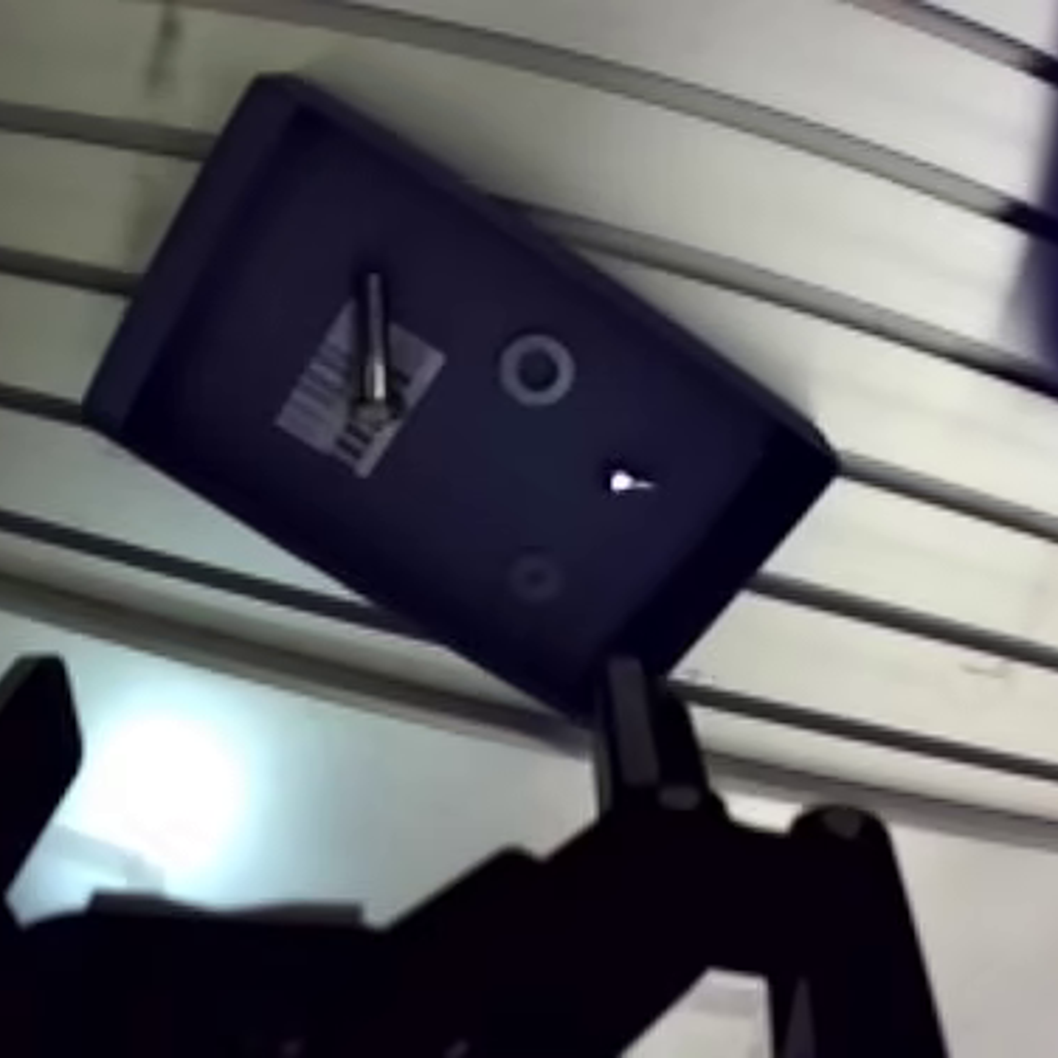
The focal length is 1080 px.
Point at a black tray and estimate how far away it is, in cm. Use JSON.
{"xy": [457, 513], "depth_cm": 35.9}
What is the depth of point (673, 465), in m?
0.348
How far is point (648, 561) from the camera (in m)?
0.363
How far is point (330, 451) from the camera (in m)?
0.351
